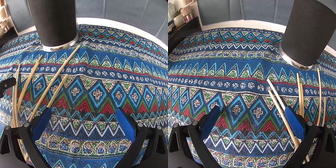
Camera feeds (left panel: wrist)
- How far off is the chopsticks at column 63, row 67 from the point at column 47, row 136? Answer in centimetres.
= 12.7
- How far off is the point at column 27, row 100 from the point at column 122, row 86? Answer in centimetres.
= 17.7
- How far off is the cup at column 54, row 23 from the point at column 83, row 62? Answer in centimetres.
= 10.7
- How far off is the point at column 67, row 140 from the point at column 122, row 145? Answer in centimetres.
= 8.7
- Tell me the distance from the viewpoint to the cup at column 54, row 23. Answer in centimetres.
= 11.8
- Identify whichever of the chopsticks at column 63, row 67 and the point at column 112, row 105 lies farther from the camera.
= chopsticks at column 63, row 67
- Which has more distance from the camera: the point at column 122, row 86 or the point at column 47, row 136?
= point at column 122, row 86
- How much distance separates the camera from the point at column 67, row 140? Answer in centimetres.
= 9.2
